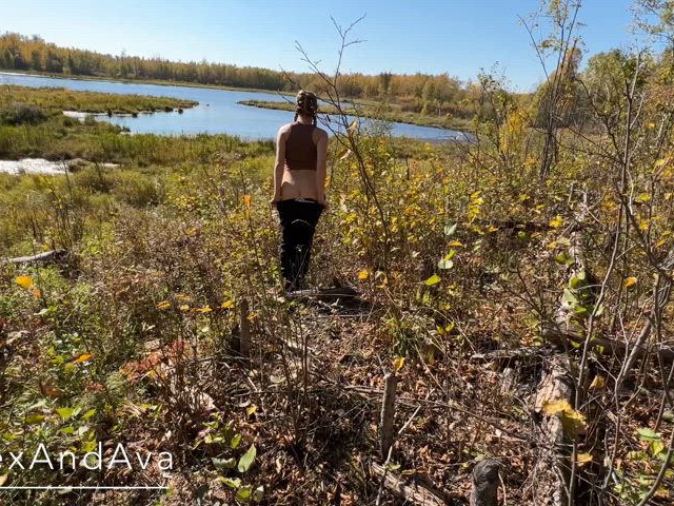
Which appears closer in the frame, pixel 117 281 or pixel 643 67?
pixel 117 281

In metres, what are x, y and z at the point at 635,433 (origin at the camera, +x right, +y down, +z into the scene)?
(1.64, 0.99, 2.24)

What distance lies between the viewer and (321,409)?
8.08 ft

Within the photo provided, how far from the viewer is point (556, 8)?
447 cm

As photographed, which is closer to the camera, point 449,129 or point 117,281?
point 117,281

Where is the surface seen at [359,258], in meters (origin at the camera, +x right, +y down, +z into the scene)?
(0.23, 0.06, 4.16)

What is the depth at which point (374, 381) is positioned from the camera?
280 cm

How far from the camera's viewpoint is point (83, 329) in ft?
10.2

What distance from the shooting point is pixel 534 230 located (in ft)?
13.8

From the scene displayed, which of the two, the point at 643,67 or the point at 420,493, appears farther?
the point at 643,67

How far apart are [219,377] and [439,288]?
1.76 meters

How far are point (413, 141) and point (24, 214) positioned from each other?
18.8m

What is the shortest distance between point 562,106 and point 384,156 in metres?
2.48

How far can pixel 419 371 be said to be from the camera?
9.11 feet

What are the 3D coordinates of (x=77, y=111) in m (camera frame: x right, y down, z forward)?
(-22.36, -12.20, 34.15)

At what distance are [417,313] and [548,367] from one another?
0.88 m

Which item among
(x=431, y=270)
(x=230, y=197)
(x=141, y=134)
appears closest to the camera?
(x=431, y=270)

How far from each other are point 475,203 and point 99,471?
3.11 m

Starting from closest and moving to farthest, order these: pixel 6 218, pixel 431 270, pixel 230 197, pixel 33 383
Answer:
pixel 33 383
pixel 431 270
pixel 230 197
pixel 6 218

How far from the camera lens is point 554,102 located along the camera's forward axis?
457cm

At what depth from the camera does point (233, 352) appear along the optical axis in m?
2.91

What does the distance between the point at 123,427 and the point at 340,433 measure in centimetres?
131

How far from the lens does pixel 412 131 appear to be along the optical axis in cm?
4192
